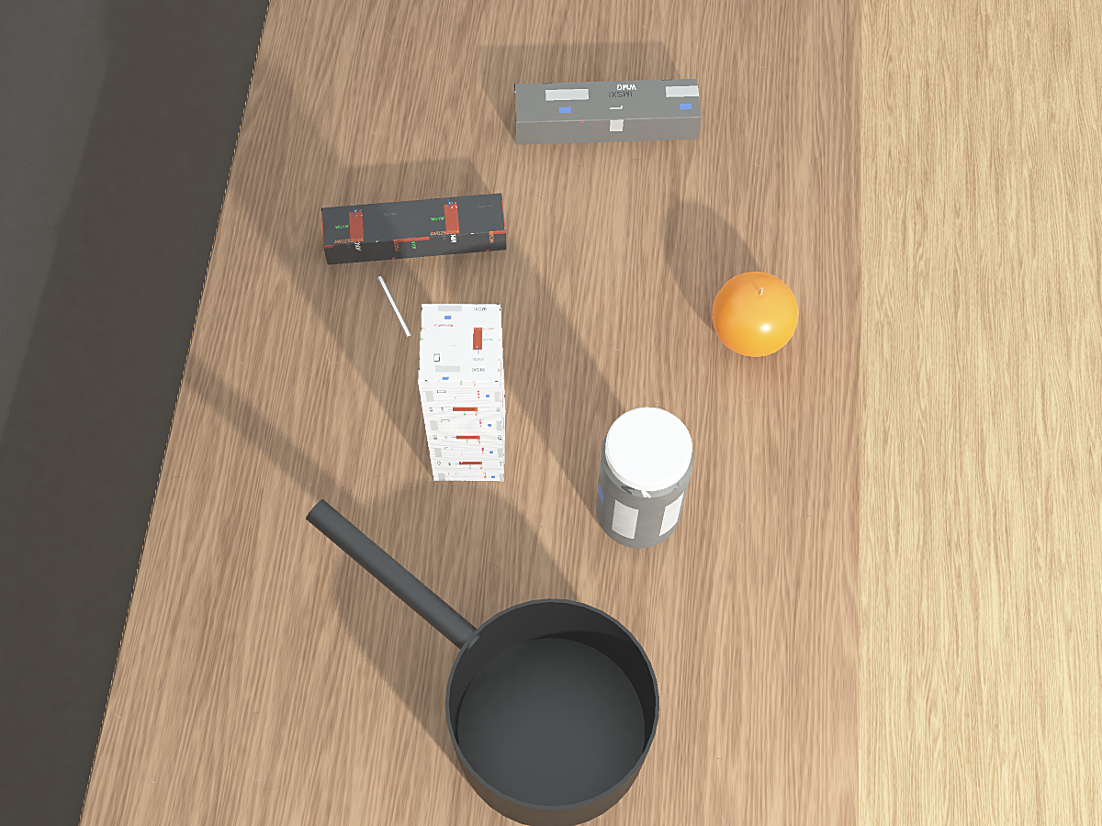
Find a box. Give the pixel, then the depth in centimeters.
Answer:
(463, 390), 117.1 centimeters

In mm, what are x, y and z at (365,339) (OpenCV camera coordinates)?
(-178, -71, 1403)

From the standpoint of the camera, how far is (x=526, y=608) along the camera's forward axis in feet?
3.919

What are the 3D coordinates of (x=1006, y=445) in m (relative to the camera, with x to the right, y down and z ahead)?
(0.662, 0.047, 2.115)

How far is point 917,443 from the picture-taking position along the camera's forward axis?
2115mm

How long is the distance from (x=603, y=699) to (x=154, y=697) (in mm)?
385

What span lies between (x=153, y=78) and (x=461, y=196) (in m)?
0.676

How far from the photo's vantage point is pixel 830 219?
1.466m

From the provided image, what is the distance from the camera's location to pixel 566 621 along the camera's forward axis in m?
1.231

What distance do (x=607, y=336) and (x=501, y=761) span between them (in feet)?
1.379

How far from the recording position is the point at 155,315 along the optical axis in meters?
2.000

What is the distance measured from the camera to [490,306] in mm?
1186

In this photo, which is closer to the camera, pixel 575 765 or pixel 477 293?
pixel 575 765

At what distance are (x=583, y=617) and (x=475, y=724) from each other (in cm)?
13.5

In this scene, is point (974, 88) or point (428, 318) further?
point (974, 88)

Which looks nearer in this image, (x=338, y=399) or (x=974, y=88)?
(x=338, y=399)

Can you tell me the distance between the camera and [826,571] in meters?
1.304

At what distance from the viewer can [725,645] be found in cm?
127.4
